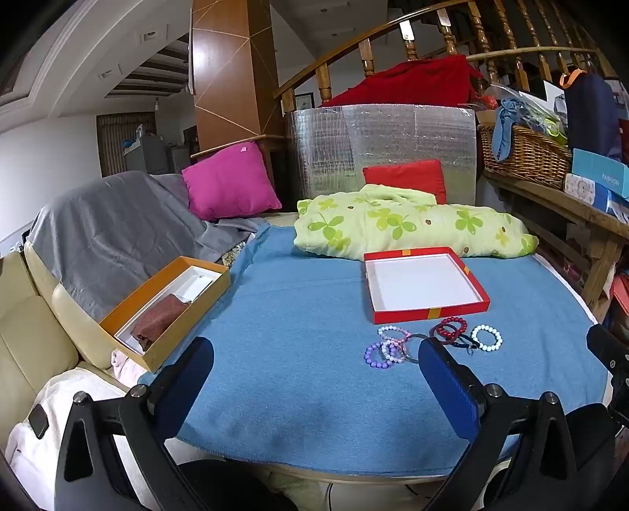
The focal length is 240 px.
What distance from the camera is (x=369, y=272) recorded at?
632 mm

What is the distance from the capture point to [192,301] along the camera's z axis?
0.522 metres

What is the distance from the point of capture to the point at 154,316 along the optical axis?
0.478 metres

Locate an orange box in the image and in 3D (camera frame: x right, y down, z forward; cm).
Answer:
[191,319], at (-29.0, 11.7, 50.9)

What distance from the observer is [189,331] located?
1.628ft

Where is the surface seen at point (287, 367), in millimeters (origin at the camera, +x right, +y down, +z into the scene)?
(-48, 170, 396)

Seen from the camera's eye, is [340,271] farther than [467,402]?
Yes

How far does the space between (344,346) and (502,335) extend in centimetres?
32.0

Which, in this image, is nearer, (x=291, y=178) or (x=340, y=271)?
(x=340, y=271)

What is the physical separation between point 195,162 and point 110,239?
2.698ft

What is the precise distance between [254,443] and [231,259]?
0.615m

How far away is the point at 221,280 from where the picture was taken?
0.623 meters

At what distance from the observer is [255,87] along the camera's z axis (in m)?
0.892

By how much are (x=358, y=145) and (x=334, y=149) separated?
13.0 centimetres

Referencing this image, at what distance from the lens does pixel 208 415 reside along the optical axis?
0.309 metres

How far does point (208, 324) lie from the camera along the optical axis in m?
0.519

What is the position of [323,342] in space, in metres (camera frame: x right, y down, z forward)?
(0.017, 0.135, 0.437)

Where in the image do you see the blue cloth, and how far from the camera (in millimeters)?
(306, 306), 540 millimeters

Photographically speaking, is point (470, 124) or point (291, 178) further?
point (291, 178)
